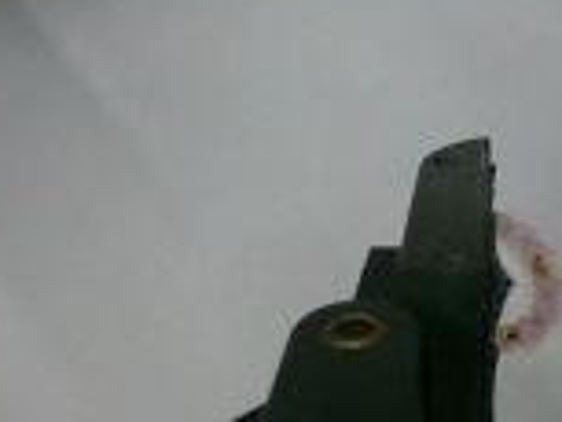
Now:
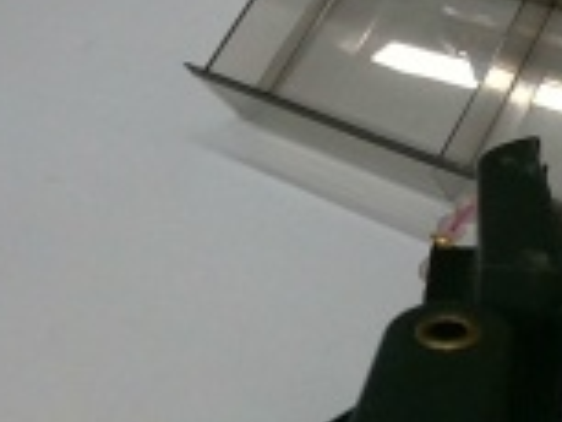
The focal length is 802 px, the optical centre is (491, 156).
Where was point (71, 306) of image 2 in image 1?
out of view
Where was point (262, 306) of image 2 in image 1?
out of view
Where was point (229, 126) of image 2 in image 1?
out of view
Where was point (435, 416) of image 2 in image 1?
on the gripper
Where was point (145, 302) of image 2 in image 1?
out of view
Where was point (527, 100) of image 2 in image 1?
out of view
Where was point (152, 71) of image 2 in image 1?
out of view
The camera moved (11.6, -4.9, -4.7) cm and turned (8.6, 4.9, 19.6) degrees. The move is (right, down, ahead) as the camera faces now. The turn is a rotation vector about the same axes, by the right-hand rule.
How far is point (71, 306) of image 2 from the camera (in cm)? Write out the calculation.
Match in image 1: out of view, so can't triangulate
Estimated depth ≈ 22.9 cm
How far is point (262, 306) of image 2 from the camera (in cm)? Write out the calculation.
Match in image 1: out of view, so can't triangulate
Estimated depth ≈ 21.4 cm
